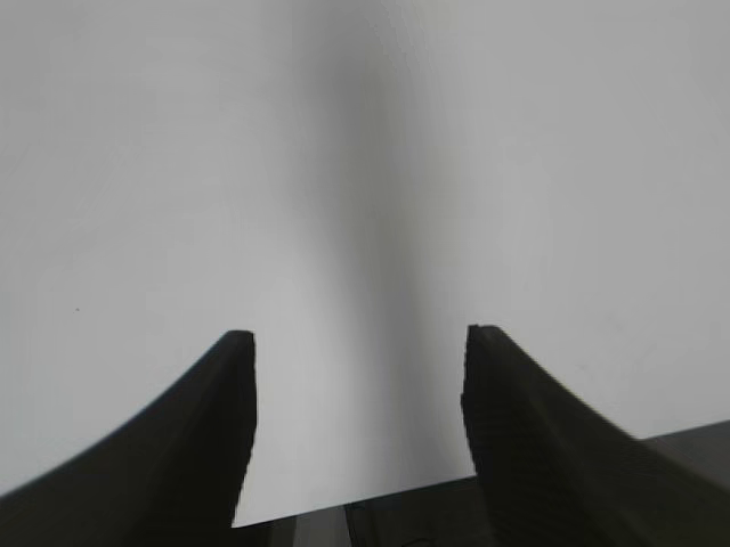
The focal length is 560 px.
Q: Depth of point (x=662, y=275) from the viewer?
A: 36.0 centimetres
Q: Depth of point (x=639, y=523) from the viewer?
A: 5.7 centimetres
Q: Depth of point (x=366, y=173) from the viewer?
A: 34.6 centimetres
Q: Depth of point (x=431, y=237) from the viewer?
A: 35.2 centimetres
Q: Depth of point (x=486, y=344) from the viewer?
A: 10.6 centimetres
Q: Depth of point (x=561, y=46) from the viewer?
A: 34.4 centimetres
